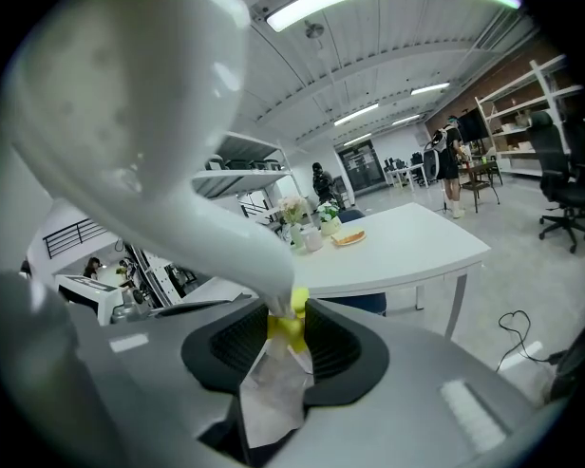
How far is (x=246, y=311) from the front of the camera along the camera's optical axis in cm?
8.5

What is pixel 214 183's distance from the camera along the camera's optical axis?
1104 mm

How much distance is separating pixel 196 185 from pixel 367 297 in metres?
1.357

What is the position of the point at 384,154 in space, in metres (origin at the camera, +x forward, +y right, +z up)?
(4.208, 3.253, 2.804)

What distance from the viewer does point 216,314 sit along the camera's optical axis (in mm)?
75

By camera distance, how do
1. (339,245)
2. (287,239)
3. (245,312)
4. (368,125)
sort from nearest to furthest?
(245,312) < (339,245) < (287,239) < (368,125)

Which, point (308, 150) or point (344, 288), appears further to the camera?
point (308, 150)

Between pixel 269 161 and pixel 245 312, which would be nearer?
pixel 245 312

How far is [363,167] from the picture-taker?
446.2 centimetres

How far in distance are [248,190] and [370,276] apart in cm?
198.8

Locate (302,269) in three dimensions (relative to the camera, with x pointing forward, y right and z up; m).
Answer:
(0.537, 0.038, -0.134)

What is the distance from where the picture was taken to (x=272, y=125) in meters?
2.853

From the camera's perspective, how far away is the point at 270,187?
2298 mm

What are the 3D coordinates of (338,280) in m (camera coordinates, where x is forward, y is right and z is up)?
(0.385, 0.130, -0.131)

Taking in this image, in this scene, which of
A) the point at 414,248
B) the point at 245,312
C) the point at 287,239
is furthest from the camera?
the point at 287,239

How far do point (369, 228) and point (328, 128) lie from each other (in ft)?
14.266

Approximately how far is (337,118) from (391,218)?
4.304 metres

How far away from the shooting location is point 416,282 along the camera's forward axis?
28.1cm

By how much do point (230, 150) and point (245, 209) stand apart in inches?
119.48

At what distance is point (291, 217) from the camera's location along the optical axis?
732 millimetres

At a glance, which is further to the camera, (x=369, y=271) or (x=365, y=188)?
(x=365, y=188)

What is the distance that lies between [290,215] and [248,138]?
122.0 centimetres

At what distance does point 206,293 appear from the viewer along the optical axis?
3.051 ft
